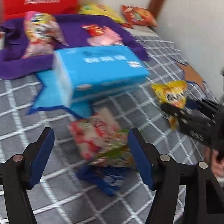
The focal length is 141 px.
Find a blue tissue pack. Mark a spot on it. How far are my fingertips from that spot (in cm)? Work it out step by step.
Where the fingertips would meet: at (90, 130), depth: about 13.1 cm
Blue tissue pack: at (98, 70), depth: about 21.5 cm
Ahead = object depth - fingertip depth = 21.5 - 13.1 = 8.4 cm
Right of the fingertips: about 1.2 cm
Down from the fingertips: about -7.1 cm
Straight-line distance = sqrt(ahead^2 + right^2 + down^2) = sqrt(8.4^2 + 1.2^2 + (-7.1)^2) = 11.1 cm
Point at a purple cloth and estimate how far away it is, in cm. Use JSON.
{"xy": [70, 26], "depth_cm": 39.0}
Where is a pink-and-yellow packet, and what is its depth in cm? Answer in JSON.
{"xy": [40, 35], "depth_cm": 24.5}
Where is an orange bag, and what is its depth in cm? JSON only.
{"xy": [139, 16], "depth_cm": 54.4}
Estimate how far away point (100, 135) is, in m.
0.19
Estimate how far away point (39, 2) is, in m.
0.32
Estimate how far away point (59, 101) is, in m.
0.23
